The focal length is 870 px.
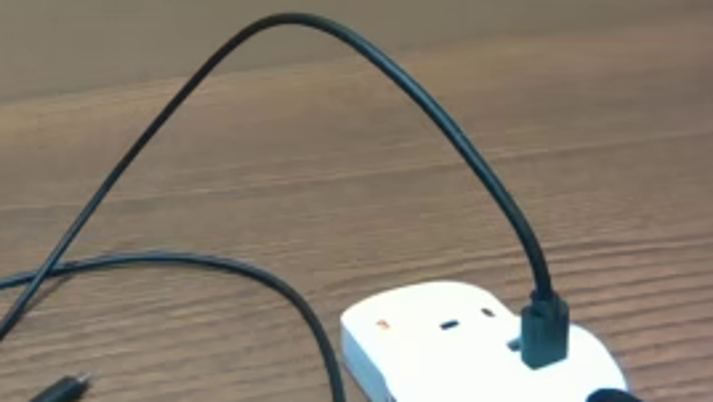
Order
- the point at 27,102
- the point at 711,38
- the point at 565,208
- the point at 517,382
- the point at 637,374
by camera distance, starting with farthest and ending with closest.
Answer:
the point at 711,38
the point at 27,102
the point at 565,208
the point at 637,374
the point at 517,382

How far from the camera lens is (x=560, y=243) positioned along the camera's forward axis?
0.438 metres

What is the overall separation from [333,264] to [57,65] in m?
0.290

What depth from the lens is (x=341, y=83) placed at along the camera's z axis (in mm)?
596

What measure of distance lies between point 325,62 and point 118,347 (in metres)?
0.314

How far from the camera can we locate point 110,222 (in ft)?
1.493

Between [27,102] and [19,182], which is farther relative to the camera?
[27,102]

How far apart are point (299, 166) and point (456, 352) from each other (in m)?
0.219

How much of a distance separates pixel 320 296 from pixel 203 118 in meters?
0.200

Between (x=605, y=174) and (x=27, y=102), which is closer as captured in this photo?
(x=605, y=174)

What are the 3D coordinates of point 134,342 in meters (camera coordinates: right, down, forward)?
(-0.098, 0.063, 0.377)

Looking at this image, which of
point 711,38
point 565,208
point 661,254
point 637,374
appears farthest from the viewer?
point 711,38

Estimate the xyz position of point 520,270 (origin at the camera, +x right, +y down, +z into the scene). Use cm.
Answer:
(7.0, 3.0, 42.2)

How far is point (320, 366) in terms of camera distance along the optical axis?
0.367 metres

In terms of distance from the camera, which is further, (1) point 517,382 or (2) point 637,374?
(2) point 637,374

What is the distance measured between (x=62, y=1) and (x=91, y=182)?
15.8cm

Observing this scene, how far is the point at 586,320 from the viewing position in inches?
15.43

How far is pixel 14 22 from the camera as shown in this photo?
0.567 metres

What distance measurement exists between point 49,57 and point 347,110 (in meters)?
0.217

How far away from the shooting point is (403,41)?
64.7cm

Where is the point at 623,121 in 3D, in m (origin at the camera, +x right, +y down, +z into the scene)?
(0.149, -0.048, 0.541)

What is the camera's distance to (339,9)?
623mm

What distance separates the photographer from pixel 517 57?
2.053 feet
